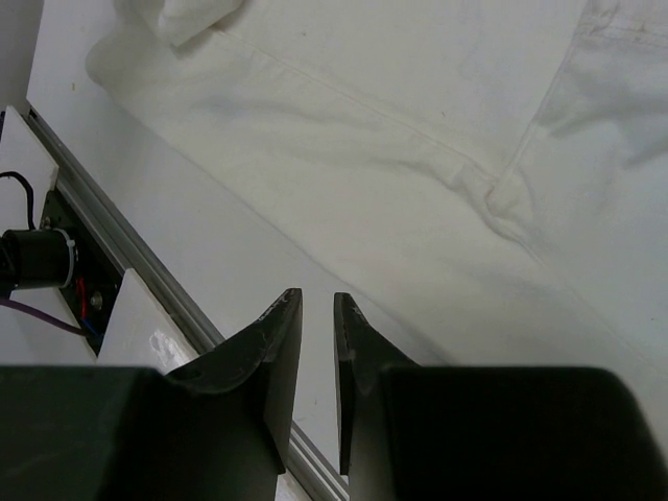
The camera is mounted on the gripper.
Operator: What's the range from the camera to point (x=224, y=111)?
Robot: 0.311 m.
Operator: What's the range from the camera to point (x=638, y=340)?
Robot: 0.162 m.
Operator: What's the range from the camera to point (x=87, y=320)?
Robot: 0.453 m.
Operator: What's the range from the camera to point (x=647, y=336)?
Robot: 0.161 m.
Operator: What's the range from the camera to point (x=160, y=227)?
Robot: 0.368 m.
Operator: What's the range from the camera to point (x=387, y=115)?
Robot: 0.227 m.
